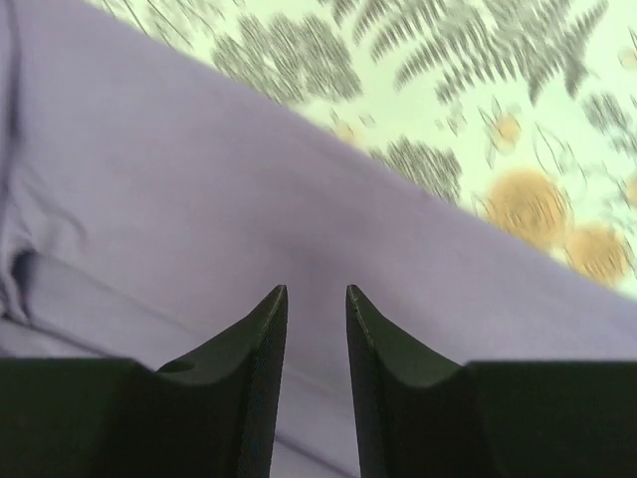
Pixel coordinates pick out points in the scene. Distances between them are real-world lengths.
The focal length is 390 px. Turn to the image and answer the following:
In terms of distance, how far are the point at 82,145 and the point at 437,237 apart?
0.185 metres

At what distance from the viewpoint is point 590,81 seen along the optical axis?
189mm

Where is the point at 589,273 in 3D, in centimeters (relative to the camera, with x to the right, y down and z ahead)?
(13.2, 1.5, 18.9)

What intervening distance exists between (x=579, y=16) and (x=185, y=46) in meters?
0.196

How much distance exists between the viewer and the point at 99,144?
19.8 centimetres

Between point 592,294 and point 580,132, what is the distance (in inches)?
3.10

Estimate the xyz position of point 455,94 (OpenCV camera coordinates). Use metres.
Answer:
(0.067, -0.073, 0.191)

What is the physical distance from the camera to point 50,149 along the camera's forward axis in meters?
0.199

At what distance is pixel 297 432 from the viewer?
7.39 inches

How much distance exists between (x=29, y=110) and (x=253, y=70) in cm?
11.8

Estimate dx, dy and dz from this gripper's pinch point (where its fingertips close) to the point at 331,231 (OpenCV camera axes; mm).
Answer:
(8, -25, 43)

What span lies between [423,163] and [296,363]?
115 millimetres

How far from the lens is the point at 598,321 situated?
18.8 cm

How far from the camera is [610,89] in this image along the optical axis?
18.9 cm

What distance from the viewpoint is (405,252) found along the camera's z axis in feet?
0.626

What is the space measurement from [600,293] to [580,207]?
0.140ft

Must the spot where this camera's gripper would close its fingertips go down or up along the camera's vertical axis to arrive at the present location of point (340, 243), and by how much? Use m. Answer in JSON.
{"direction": "up", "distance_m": 0.019}

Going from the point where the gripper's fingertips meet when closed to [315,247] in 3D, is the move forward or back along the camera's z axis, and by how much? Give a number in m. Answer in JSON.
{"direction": "forward", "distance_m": 0.043}

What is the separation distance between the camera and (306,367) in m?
0.186

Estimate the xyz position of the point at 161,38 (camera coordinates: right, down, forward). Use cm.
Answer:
(-8.0, -10.4, 19.7)

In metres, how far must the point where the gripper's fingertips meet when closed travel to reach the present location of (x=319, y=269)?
0.042

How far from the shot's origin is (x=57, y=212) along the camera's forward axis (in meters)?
0.198
